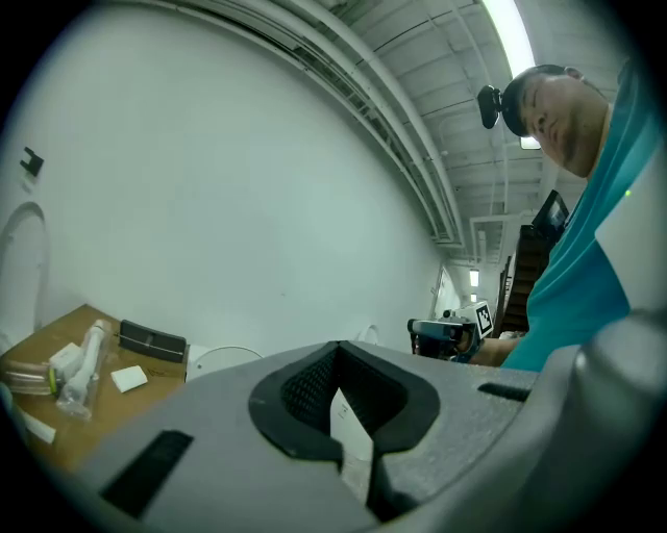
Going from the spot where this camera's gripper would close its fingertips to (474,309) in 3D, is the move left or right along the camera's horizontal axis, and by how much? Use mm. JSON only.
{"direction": "right", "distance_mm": 259}

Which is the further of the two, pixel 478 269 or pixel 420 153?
pixel 478 269

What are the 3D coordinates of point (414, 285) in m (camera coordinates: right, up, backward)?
(1.073, -0.289, -1.999)

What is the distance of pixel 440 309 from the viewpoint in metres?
3.014

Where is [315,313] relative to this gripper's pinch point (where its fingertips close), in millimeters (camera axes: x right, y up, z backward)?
(-142, -275, -902)

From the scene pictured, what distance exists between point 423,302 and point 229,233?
2626mm

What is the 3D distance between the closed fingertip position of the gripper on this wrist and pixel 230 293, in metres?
0.787

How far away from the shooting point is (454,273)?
3586 millimetres

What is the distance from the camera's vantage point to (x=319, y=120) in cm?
92.7

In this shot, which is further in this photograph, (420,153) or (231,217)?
(420,153)

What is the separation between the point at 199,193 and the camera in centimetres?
56.0

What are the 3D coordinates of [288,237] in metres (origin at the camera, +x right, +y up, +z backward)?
(-0.271, 0.154, -0.873)

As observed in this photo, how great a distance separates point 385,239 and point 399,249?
312mm

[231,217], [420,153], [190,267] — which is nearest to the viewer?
[190,267]

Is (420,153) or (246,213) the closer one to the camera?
(246,213)

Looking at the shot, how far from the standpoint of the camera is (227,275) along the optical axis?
67.9 centimetres

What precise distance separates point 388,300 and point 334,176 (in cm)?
127.3

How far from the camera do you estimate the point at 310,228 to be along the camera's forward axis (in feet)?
3.149

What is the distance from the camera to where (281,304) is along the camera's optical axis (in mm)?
866

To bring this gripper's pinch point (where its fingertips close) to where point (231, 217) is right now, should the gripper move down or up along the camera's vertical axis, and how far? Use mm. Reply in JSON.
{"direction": "up", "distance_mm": 287}

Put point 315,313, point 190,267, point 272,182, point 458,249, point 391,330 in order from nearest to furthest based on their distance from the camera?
point 190,267 < point 272,182 < point 315,313 < point 391,330 < point 458,249

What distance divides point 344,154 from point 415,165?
0.761 m

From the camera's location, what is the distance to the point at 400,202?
1.670 m

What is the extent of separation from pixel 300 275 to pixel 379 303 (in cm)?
89.6

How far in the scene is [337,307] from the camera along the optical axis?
113.1 centimetres

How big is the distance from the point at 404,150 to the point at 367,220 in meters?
0.873

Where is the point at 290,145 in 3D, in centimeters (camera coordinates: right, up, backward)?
(-28.1, 74.5, -82.0)
